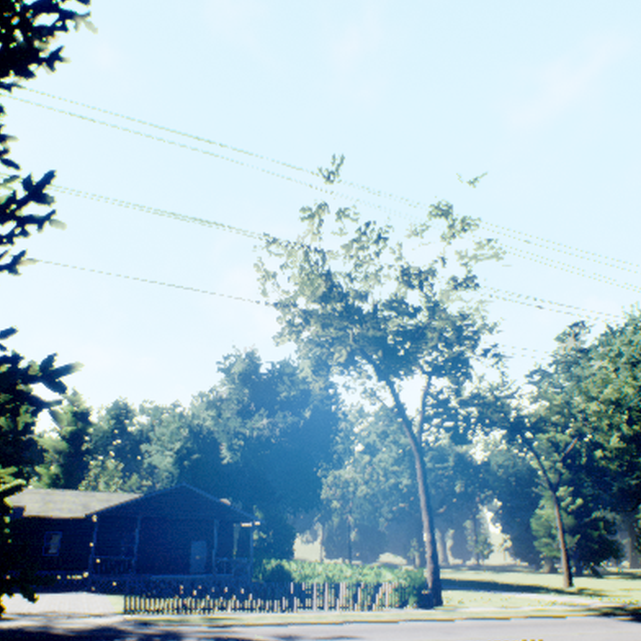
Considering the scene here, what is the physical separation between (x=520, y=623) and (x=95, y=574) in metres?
23.0

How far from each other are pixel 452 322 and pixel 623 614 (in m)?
16.6

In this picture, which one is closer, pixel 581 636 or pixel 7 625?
pixel 7 625

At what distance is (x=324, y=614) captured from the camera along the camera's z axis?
21.5 metres

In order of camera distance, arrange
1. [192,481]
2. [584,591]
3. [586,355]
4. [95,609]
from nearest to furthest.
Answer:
[95,609] < [584,591] < [192,481] < [586,355]

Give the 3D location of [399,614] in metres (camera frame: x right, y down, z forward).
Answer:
(3.46, 13.18, 22.29)

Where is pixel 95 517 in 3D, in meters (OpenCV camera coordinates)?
(-15.35, 13.54, 33.27)

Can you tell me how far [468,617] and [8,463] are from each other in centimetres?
6036

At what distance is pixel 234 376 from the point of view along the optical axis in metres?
56.9

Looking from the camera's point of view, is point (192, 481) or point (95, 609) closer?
point (95, 609)

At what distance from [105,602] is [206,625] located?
981cm

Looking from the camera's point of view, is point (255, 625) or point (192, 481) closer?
point (255, 625)

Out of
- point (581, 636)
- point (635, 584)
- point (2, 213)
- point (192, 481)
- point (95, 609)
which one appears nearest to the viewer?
point (2, 213)

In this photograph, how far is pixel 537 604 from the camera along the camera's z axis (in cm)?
2993

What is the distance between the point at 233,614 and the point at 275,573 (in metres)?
21.4

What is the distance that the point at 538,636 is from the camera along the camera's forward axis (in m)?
17.8

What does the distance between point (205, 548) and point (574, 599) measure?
25.4m

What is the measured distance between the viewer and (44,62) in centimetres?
924

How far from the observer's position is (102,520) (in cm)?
3434

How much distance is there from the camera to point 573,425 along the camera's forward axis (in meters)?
51.0

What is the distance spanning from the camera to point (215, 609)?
2099cm

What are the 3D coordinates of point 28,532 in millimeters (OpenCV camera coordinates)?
(-19507, 14237, 32200)

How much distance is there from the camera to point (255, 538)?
193 ft
